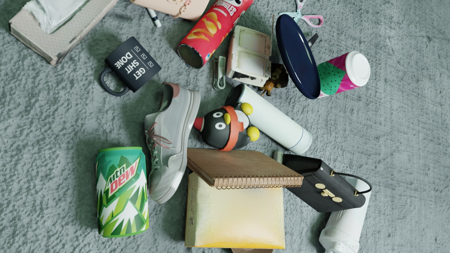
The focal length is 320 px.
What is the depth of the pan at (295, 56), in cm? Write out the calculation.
Edges: (281, 14), (312, 98)
True span ≈ 21.8 cm
Span in the image = √((312 − 281)² + (98 − 14)²) = 90 px
Distance from the camera = focal length × true span ÷ span in the image = 320 × 21.8 ÷ 90 = 77.5 cm
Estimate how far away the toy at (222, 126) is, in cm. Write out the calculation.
Edges: (193, 126), (253, 109)
True span ≈ 13.0 cm
Span in the image = √((253 − 193)² + (126 − 109)²) = 62 px
Distance from the camera = focal length × true span ÷ span in the image = 320 × 13.0 ÷ 62 = 67.1 cm
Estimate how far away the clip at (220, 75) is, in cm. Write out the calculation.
Edges: (219, 56), (219, 90)
True span ≈ 7.8 cm
Span in the image = 90 − 56 = 34 px
Distance from the camera = focal length × true span ÷ span in the image = 320 × 7.8 ÷ 34 = 73.4 cm
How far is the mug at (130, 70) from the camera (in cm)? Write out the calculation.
Edges: (104, 89), (147, 51)
True span ≈ 10.6 cm
Span in the image = √((147 − 104)² + (89 − 51)²) = 57 px
Distance from the camera = focal length × true span ÷ span in the image = 320 × 10.6 ÷ 57 = 59.5 cm
